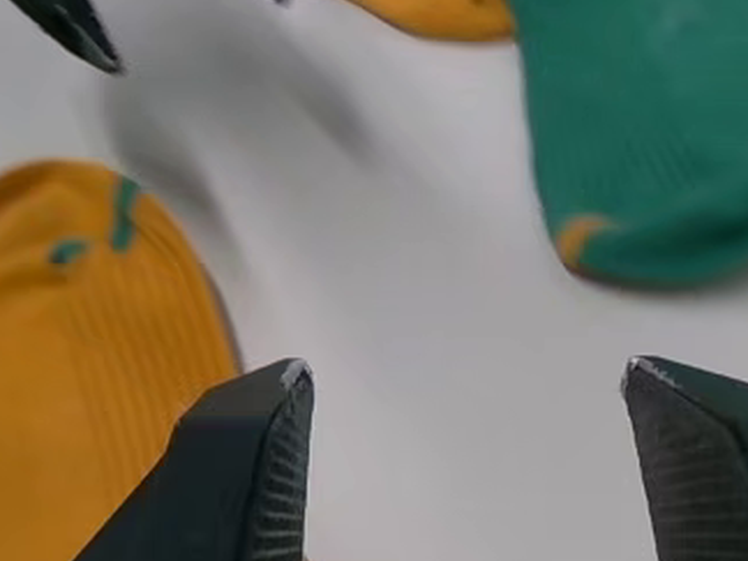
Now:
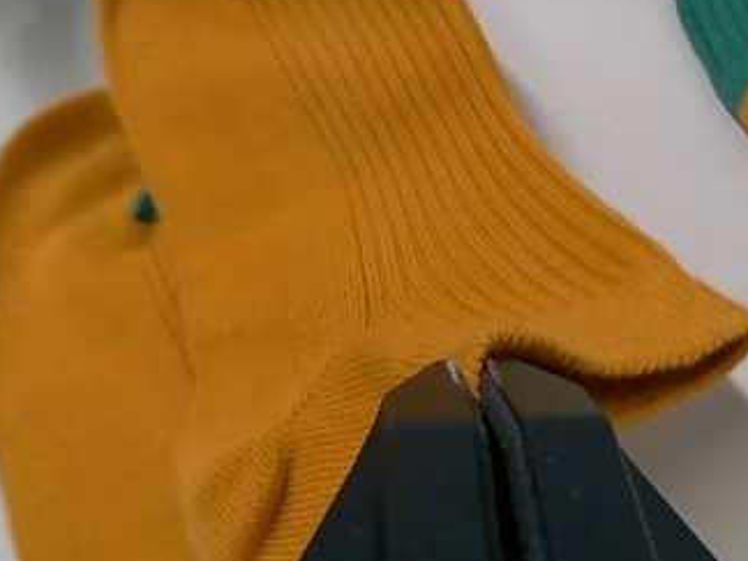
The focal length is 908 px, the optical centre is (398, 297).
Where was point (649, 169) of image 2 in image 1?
[481, 281]
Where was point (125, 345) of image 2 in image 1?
[32, 360]
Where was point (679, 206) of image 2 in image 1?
[497, 312]
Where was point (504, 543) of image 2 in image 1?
on the gripper
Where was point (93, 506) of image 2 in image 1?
out of view
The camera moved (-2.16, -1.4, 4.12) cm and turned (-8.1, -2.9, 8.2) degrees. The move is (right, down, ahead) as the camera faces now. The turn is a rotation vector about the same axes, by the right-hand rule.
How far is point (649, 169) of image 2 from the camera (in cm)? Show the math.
In image 1: (481, 281)
Lens distortion: small
With the camera's turn undone = (481, 281) rotated by (8.1, 2.9, -8.2) degrees = (516, 136)
Disparity in x = 516 − 649 = -133 px
Pixels from centre = 516 − 398 = 118 px
Depth = (focal length × move right − pixels from centre × move ahead) ÷ disparity = (908 × (-2.16) − 118 × 4.12) ÷ (-133) = (-1961.28 − 486.16) ÷ (-133) = -2447.44 ÷ (-133) = 18.4 cm
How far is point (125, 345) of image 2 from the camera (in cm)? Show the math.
In image 1: (32, 360)
Lens distortion: small
With the camera's turn undone = (32, 360) rotated by (8.1, 2.9, -8.2) degrees = (89, 279)
Disparity in y = 279 − 345 = -66 px
Pixels from centre = 279 − 297 = -18 px
Depth = (focal length × move down − pixels from centre × move ahead) ÷ disparity = (908 × (-1.4) − (-18) × 4.12) ÷ (-66) = (-1271.2 − (-74.16)) ÷ (-66) = -1197.04 ÷ (-66) = 18.1 cm
